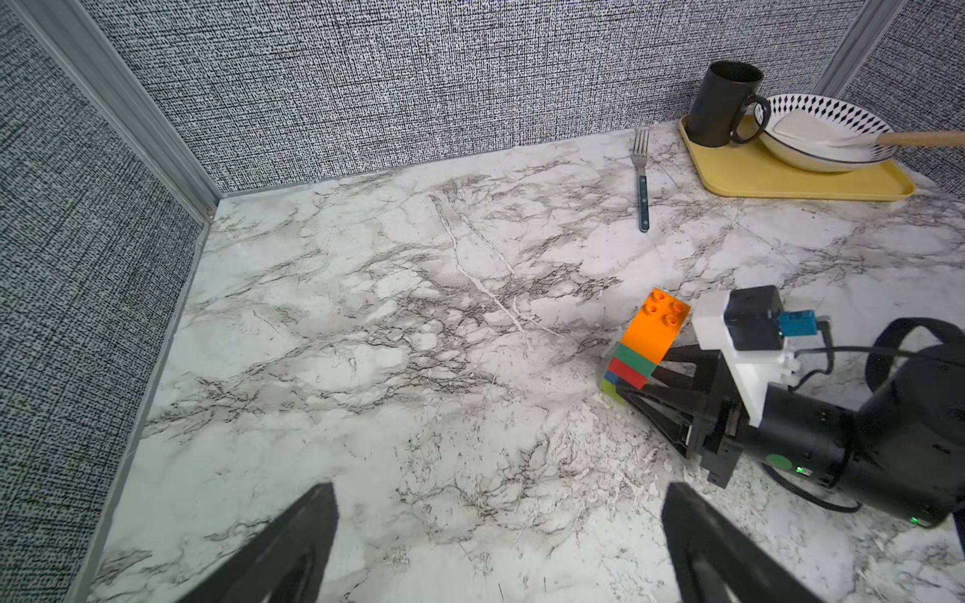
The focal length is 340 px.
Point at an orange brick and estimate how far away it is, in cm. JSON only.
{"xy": [648, 337], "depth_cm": 25.5}
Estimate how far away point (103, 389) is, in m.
0.344
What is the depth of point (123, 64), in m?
0.405
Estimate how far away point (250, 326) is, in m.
0.387
